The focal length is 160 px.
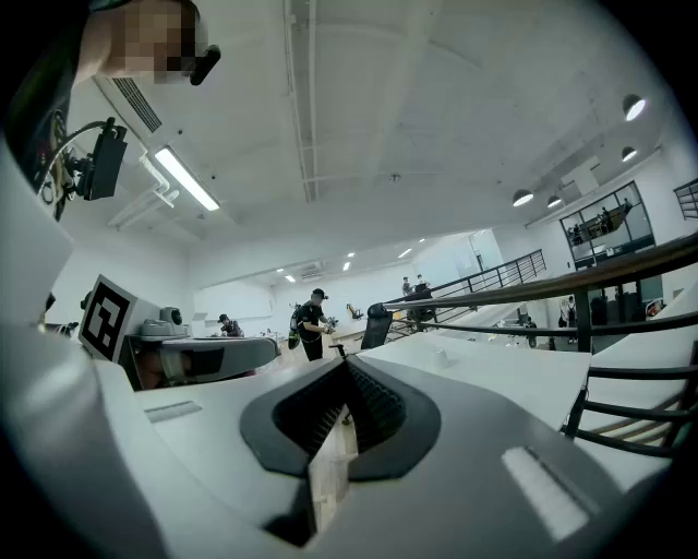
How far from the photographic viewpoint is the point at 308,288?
20.171 ft

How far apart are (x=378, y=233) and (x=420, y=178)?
180.5cm

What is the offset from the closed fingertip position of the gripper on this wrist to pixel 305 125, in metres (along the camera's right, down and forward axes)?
(-0.555, -2.058, 1.592)

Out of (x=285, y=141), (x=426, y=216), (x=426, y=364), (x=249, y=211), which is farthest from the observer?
(x=426, y=216)

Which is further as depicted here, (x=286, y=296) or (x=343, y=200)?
(x=286, y=296)

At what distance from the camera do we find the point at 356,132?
6.678ft

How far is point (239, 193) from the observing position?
242.8 centimetres

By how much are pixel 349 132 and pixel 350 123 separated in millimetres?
154

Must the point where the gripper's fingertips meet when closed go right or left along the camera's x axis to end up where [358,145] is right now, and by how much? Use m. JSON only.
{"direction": "right", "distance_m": 0.171}

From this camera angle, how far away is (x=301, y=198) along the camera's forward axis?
3104 mm

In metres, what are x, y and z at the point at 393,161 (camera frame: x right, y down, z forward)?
(0.871, -2.228, 2.760)

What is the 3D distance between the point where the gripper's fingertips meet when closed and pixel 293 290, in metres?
6.339

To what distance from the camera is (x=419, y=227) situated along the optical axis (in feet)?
11.413

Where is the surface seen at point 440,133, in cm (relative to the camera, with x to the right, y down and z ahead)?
(164.6, -255.1, 217.6)

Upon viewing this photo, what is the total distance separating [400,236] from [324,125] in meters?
2.510

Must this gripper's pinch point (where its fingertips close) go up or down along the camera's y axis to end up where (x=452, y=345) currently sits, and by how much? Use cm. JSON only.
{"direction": "down", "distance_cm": 36.3}

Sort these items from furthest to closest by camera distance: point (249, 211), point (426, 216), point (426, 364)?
point (426, 216) → point (249, 211) → point (426, 364)

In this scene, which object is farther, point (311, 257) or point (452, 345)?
point (311, 257)

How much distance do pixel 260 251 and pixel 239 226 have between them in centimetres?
74.3

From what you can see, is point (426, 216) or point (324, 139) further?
point (426, 216)

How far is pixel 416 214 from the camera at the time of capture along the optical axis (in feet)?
11.395

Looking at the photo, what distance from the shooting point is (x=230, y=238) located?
9.546 feet

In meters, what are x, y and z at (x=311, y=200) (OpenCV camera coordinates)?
(-0.759, -1.558, 3.177)

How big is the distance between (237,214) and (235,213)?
79 mm

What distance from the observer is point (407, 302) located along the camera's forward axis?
5.726 ft

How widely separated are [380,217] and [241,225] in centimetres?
290.2

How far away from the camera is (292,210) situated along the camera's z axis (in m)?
3.135
